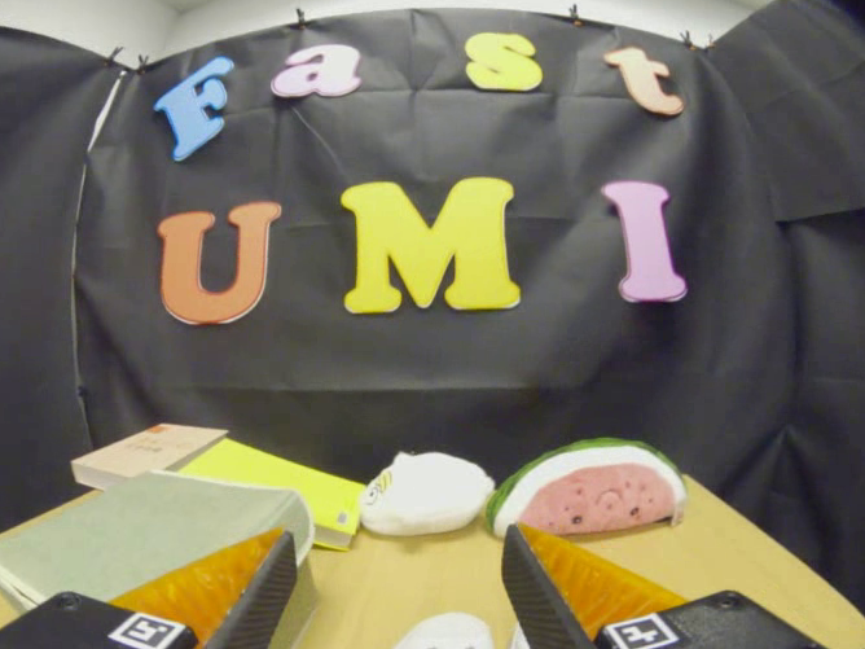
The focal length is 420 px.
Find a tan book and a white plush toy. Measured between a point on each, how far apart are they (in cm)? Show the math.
Tan book: pixel (148, 452), depth ~ 52.9 cm
White plush toy: pixel (425, 494), depth ~ 52.6 cm
Difference across the image ~ 41.6 cm
Depth difference = 52.9 - 52.6 = 0.3 cm
Distance = sqrt(difference across the image**2 + depth difference**2) = sqrt(41.6**2 + 0.3**2) = 41.6 cm
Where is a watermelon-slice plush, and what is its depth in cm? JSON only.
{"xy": [592, 487], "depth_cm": 48.6}
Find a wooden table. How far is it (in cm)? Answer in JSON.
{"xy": [394, 586], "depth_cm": 42.5}
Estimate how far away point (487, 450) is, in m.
0.824
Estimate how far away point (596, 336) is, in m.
0.777
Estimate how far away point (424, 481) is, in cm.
53.6
